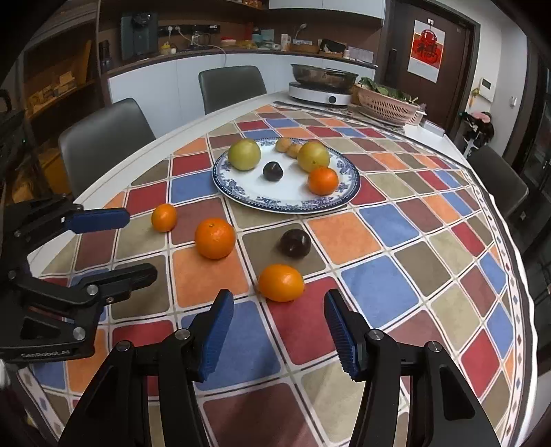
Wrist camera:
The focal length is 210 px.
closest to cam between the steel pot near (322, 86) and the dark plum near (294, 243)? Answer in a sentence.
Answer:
Between the steel pot near (322, 86) and the dark plum near (294, 243), the one that comes first in depth is the dark plum.
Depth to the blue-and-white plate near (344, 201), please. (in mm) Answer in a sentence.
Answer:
The blue-and-white plate near (344, 201) lies at roughly 249 millimetres from the camera.
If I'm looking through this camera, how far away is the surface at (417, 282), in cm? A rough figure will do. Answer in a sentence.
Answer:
From the viewpoint of this photo, the surface at (417, 282) is 19 centimetres away.
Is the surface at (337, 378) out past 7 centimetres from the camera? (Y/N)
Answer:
Y.
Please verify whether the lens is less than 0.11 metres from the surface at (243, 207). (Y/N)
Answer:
N.
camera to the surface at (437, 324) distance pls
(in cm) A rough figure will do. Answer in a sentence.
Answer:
From the lens, the surface at (437, 324) is about 16 centimetres away.
